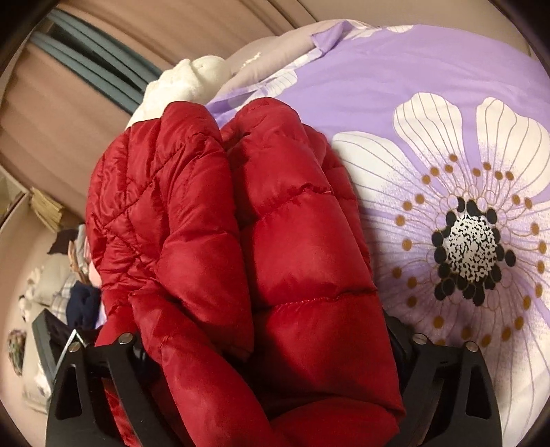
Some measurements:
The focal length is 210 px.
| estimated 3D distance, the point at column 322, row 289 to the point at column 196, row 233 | 51 mm |
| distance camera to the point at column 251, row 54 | 388 mm |
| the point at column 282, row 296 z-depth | 78 mm |
